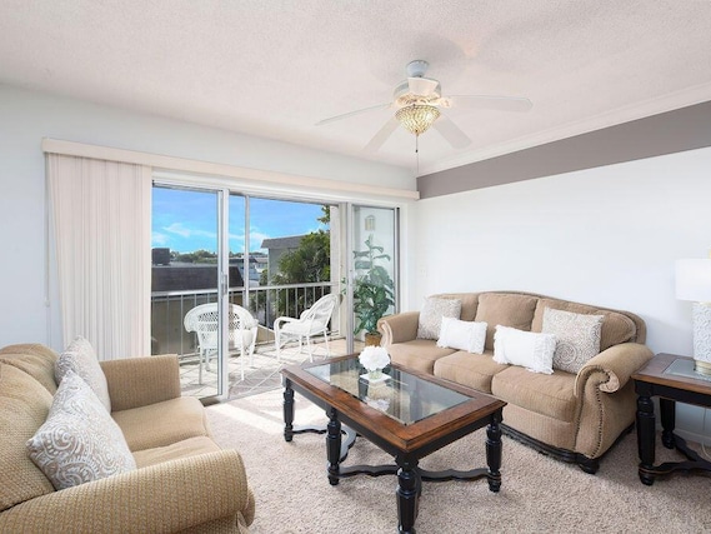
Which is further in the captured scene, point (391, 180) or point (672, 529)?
point (391, 180)

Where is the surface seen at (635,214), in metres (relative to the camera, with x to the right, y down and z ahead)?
(2.23, -0.42, 2.75)

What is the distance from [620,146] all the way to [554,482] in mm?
2571

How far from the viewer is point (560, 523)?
1715 millimetres

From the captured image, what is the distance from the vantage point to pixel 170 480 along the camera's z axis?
112 cm

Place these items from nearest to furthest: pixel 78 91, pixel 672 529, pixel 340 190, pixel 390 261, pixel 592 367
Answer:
pixel 672 529
pixel 592 367
pixel 78 91
pixel 340 190
pixel 390 261

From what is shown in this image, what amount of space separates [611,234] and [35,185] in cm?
438

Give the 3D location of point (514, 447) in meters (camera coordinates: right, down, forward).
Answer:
(1.11, 1.25, 2.44)

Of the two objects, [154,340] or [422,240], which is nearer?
[154,340]

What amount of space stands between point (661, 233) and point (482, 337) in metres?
1.57

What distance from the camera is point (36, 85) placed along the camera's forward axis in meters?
2.51

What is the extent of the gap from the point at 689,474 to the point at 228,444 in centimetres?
293

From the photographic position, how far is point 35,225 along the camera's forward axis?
260cm

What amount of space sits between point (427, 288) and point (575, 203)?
1.98 m

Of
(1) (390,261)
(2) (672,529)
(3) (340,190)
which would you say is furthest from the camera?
(1) (390,261)

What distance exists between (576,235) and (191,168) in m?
3.40

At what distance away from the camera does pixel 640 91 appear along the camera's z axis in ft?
8.08

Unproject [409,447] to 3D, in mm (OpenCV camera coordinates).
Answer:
(238, 790, 1560)

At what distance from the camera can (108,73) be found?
2.32 m

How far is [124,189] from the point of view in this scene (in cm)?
283

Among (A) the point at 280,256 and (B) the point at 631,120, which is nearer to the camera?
(B) the point at 631,120

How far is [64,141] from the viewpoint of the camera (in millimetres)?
2595

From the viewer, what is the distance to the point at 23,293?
8.42 ft
